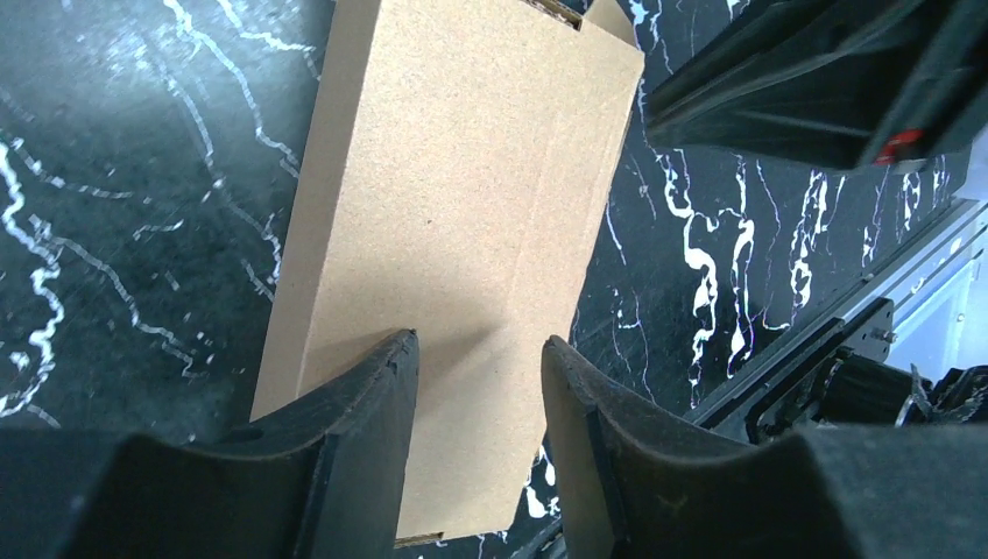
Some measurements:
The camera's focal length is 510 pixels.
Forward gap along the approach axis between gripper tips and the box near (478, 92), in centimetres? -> around 4.9 centimetres
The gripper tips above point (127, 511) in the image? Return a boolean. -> true
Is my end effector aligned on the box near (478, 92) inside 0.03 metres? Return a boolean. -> false
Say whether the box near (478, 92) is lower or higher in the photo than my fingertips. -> higher
